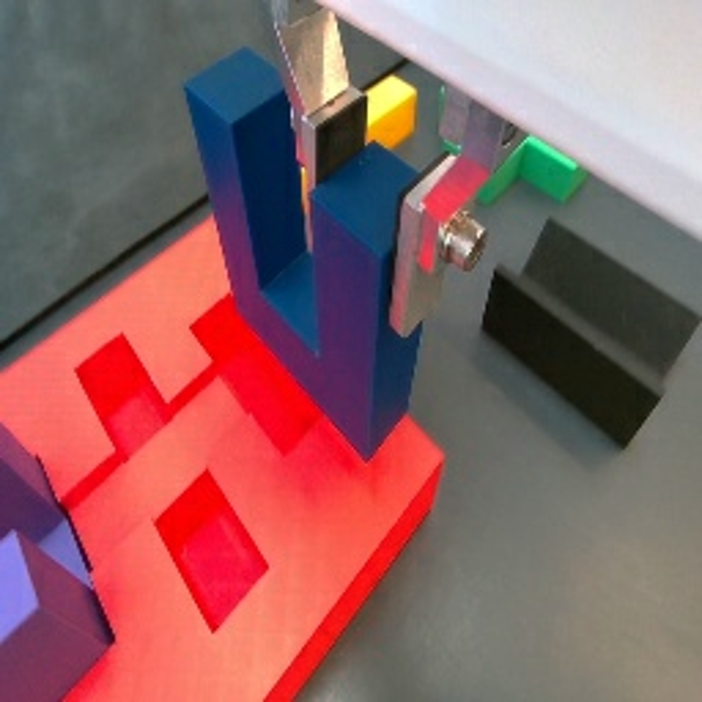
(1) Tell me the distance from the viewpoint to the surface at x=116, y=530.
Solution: 23.4 cm.
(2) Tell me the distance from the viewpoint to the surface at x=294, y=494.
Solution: 23.0 cm.
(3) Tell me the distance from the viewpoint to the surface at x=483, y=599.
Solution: 25.0 cm.
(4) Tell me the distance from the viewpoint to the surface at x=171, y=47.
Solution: 41.5 cm.
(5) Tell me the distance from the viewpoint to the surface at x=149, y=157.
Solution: 40.7 cm.
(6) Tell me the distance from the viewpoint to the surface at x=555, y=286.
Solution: 35.0 cm.
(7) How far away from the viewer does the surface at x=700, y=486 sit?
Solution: 27.7 cm.
